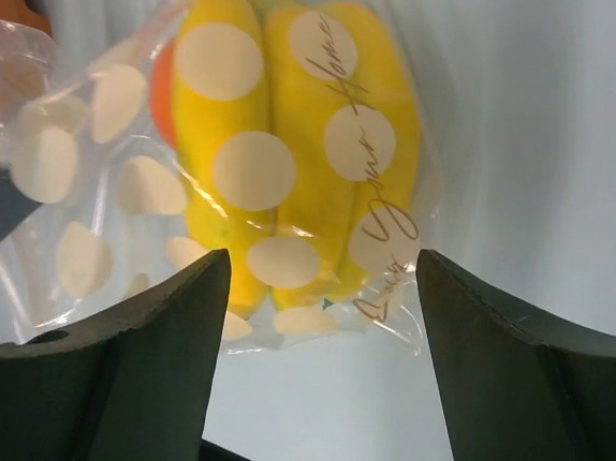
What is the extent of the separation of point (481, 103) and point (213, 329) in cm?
17.2

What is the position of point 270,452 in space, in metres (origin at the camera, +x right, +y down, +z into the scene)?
(-0.030, 0.179, 0.340)

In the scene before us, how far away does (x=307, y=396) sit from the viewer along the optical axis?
30.8 centimetres

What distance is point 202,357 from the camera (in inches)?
4.49

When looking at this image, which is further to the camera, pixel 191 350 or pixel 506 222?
pixel 506 222

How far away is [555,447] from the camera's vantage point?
0.227 feet

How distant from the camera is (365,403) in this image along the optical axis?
283mm

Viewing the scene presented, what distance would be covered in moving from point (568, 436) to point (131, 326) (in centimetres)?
7.8

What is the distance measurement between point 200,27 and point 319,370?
0.765 feet

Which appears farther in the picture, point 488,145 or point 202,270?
point 488,145

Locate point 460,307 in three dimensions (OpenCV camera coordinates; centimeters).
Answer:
(3.8, 1.9, 10.3)

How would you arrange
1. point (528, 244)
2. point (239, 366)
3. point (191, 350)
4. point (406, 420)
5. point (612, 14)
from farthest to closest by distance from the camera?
point (239, 366) > point (406, 420) > point (528, 244) > point (612, 14) > point (191, 350)

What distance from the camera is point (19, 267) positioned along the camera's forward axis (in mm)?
258

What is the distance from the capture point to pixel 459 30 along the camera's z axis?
0.206 metres

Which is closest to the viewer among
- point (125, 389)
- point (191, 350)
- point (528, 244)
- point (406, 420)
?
point (125, 389)

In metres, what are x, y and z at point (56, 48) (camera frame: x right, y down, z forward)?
(-0.217, -0.157, 0.358)

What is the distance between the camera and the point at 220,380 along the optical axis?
0.353 metres

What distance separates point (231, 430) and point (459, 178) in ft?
0.931

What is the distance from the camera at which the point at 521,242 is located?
0.211m

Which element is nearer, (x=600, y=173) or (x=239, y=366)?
(x=600, y=173)

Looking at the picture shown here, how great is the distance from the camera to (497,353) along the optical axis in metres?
0.083

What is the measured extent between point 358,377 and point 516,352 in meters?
0.219

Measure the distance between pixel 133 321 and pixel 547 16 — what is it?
21.4cm
